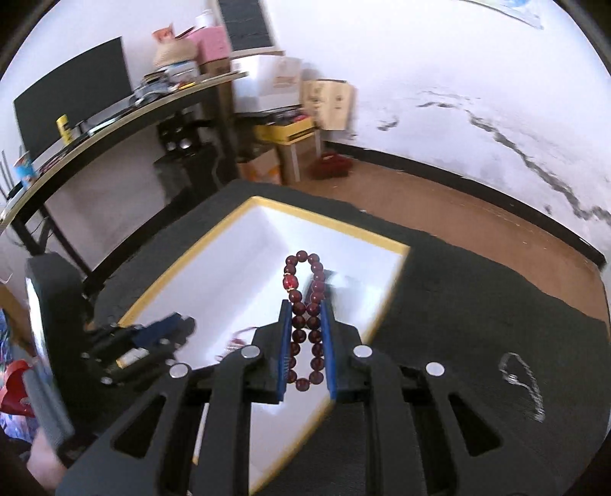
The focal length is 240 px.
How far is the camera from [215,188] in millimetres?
1102

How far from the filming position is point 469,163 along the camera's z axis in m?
1.12

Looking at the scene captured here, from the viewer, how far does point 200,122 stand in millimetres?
884

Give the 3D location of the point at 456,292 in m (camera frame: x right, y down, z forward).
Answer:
(0.242, 0.069, 0.323)

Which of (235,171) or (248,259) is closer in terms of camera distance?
(248,259)

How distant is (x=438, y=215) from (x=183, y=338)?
4.216 feet

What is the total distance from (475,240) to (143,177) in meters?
1.82

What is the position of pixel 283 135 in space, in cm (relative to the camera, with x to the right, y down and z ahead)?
(-13.1, -62.4, 116.3)

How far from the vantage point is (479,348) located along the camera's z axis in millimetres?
251

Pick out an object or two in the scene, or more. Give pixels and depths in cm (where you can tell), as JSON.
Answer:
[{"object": "dark red bead bracelet", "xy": [305, 324]}, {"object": "box", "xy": [328, 222], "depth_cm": 30.7}, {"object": "desk", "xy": [120, 128]}, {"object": "silver chain necklace", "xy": [521, 381]}]

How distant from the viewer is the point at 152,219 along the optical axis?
1.19 meters

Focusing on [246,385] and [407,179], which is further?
[407,179]

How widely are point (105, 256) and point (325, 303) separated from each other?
4.832 feet

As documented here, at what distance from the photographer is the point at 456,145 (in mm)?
1102

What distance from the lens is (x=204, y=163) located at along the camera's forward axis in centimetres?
98.8

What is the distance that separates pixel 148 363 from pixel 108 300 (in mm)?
405

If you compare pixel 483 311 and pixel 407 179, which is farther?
pixel 407 179

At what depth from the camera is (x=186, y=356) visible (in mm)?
289
